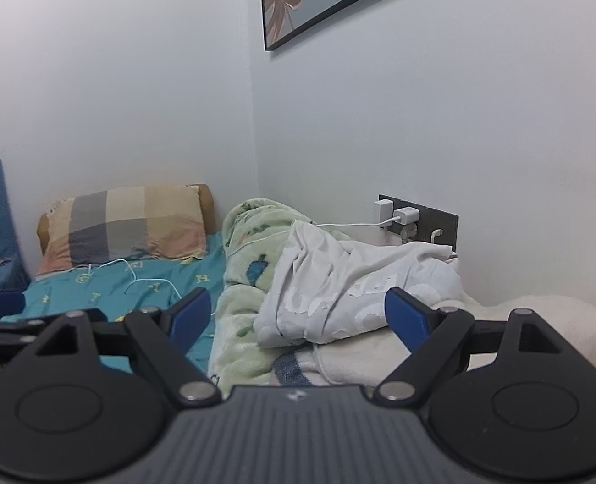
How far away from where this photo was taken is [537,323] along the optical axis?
0.076 meters

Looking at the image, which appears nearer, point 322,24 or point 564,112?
point 564,112

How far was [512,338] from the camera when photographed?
0.232ft

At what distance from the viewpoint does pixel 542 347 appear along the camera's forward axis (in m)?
0.070

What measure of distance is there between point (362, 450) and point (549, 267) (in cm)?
56.9

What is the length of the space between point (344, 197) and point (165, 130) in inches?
37.25

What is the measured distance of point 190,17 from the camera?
4.338 feet

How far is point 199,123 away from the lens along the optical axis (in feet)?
4.898

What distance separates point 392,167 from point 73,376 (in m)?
0.798

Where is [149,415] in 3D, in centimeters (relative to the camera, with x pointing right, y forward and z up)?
(-2.5, 4.9, -3.0)

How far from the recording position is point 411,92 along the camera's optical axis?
64.9 cm

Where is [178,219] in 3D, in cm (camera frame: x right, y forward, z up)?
(-48.0, 131.0, 8.4)

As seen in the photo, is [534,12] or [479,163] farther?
[479,163]

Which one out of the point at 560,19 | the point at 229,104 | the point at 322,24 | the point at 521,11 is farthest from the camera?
the point at 229,104

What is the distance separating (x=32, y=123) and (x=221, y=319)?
4.588 feet

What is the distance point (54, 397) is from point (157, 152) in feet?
5.193

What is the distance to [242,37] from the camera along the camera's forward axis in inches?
57.17

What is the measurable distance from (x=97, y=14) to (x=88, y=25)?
0.071 m

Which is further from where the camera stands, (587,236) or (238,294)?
(238,294)

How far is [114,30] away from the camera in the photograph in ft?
3.913

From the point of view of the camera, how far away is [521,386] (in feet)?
0.170

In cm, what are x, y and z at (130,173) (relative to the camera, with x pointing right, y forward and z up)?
(-77.1, 141.2, 30.1)

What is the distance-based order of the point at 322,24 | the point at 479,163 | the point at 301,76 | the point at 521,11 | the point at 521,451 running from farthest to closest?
the point at 301,76 > the point at 322,24 > the point at 479,163 > the point at 521,11 > the point at 521,451
